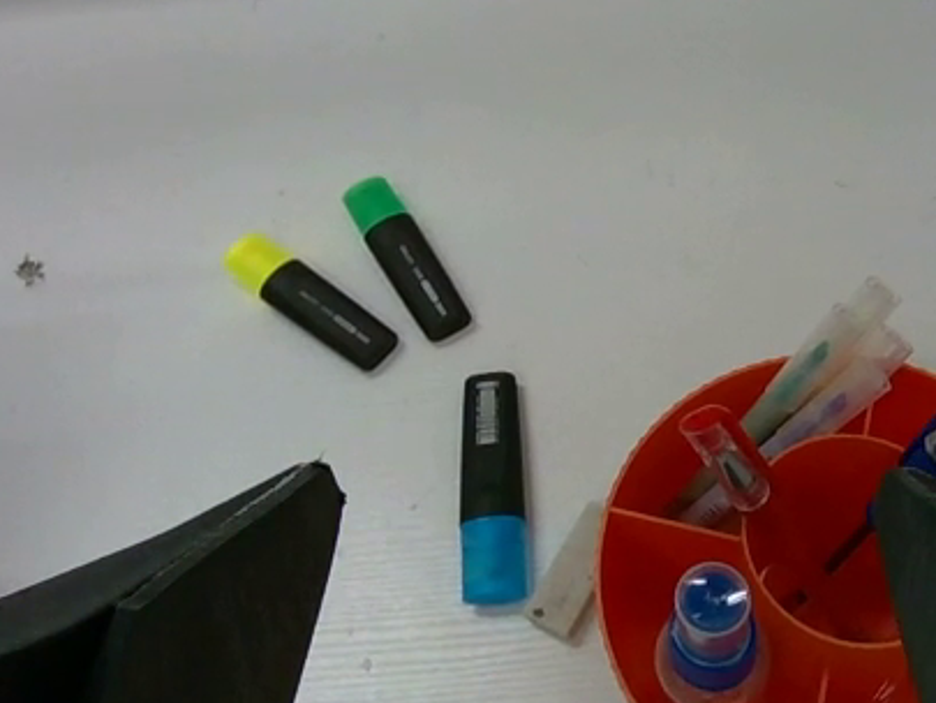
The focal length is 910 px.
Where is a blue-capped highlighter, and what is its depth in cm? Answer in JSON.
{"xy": [493, 472], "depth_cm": 38.2}
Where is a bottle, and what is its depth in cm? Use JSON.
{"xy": [708, 657], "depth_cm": 23.1}
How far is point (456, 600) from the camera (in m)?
0.37
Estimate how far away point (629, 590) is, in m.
0.29
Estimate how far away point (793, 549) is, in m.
0.26
